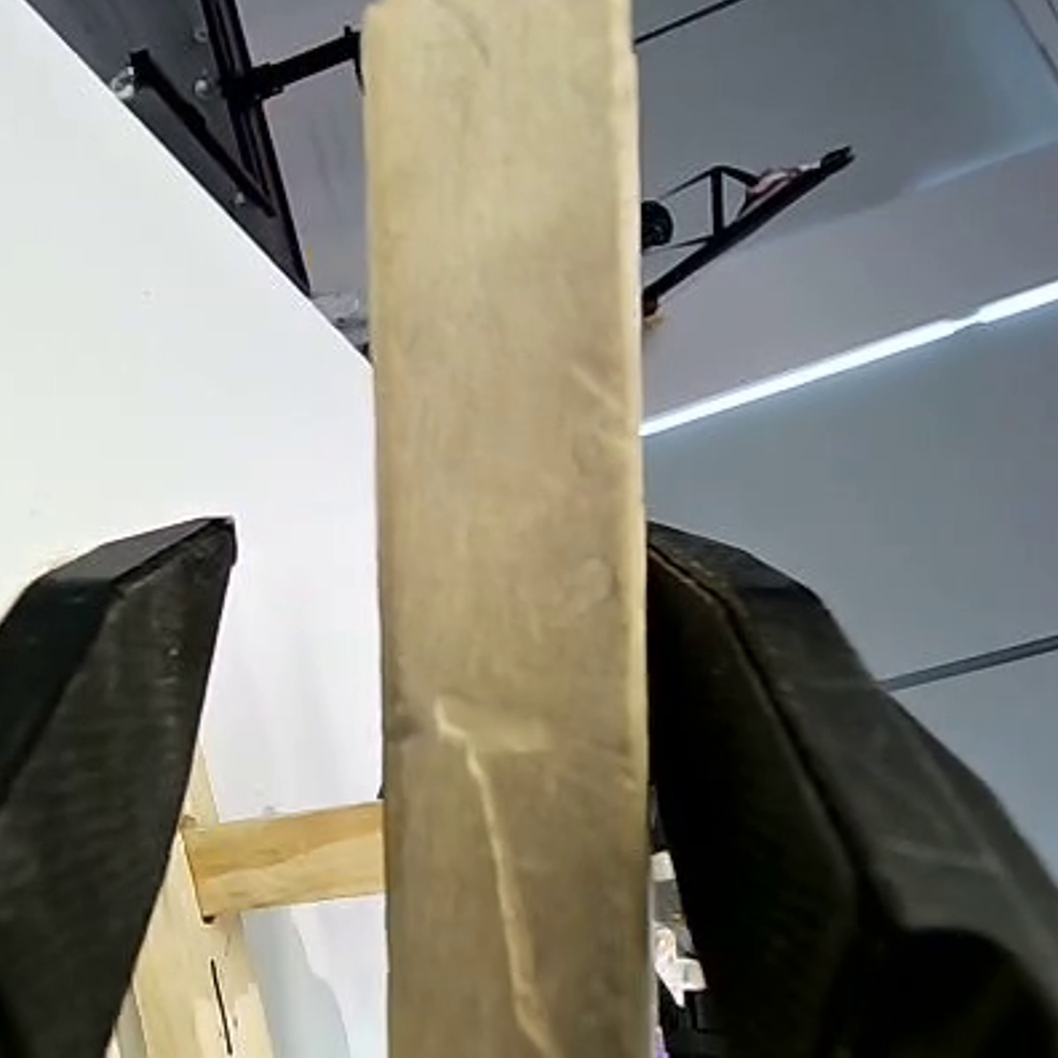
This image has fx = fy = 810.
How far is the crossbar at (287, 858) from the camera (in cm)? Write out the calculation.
True span ~ 2.8 cm
Edge pixels: (281, 815), (294, 905)
Span in the image = sqrt((294 - 281)**2 + (905 - 815)**2) = 91 px
Depth = focal length * true span / span in the image = 810 * 2.8 / 91 = 24.9 cm
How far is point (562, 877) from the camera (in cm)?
6.6
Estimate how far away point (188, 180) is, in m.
0.507
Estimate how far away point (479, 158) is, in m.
0.073
